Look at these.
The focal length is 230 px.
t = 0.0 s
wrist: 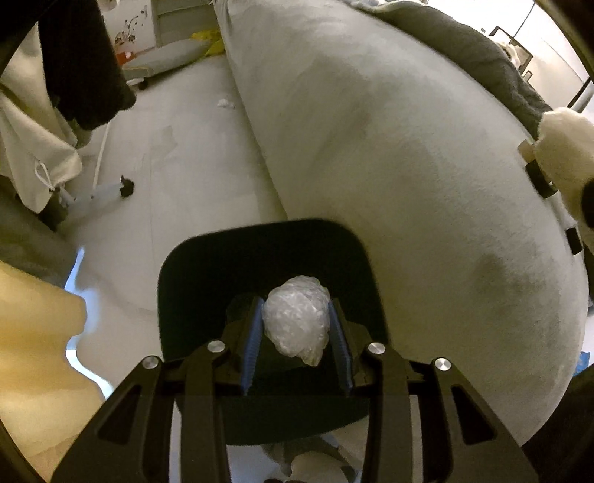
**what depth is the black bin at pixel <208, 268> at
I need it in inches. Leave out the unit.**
8.3

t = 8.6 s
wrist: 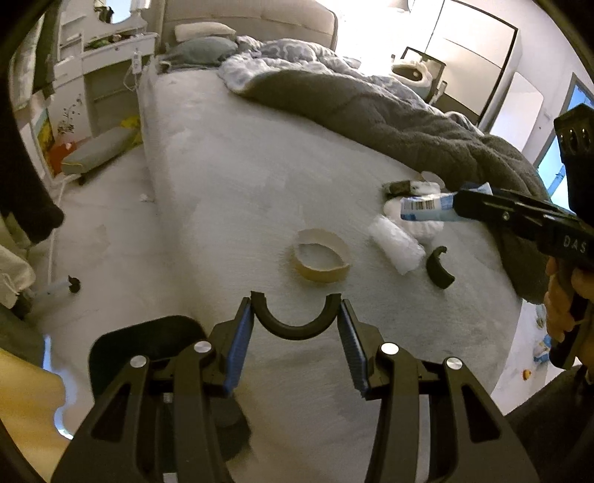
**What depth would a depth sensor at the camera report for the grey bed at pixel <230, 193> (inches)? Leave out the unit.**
9.6

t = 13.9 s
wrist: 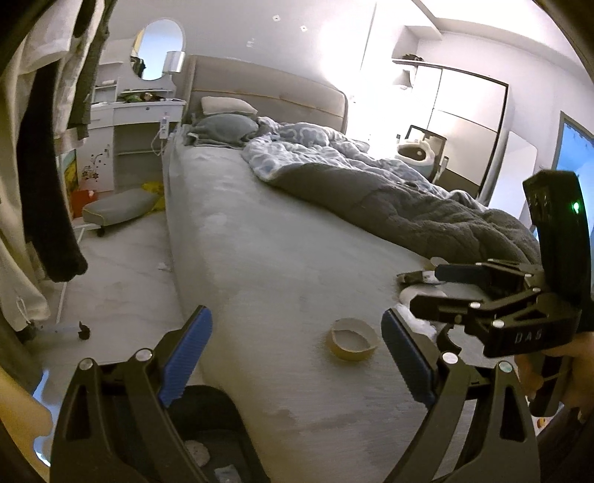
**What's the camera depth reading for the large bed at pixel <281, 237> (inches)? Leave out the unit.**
15.2

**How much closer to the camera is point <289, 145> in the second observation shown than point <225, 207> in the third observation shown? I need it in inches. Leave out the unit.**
4.9

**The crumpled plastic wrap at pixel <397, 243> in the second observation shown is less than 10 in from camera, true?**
Yes

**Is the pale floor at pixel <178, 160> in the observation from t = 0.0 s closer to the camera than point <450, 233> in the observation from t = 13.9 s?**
No

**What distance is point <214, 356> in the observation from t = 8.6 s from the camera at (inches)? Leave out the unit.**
2.9

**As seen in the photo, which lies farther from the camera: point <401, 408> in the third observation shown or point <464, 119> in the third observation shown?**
point <464, 119> in the third observation shown

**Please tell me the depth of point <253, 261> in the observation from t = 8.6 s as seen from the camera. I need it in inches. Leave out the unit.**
7.7

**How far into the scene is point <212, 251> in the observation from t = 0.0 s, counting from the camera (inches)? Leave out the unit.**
8.4

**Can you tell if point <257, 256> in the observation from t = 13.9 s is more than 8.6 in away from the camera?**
Yes

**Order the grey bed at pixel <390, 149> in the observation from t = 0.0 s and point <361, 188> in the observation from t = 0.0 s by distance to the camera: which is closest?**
grey bed at pixel <390, 149> in the observation from t = 0.0 s

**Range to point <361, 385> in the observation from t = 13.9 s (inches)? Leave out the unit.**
7.1

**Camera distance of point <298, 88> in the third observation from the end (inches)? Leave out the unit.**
10.6

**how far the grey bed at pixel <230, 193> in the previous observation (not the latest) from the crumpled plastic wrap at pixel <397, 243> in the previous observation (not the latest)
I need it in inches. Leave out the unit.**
7.2

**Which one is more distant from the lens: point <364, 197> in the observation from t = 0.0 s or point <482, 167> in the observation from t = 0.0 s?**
point <364, 197> in the observation from t = 0.0 s

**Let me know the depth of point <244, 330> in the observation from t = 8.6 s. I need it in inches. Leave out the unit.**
3.7

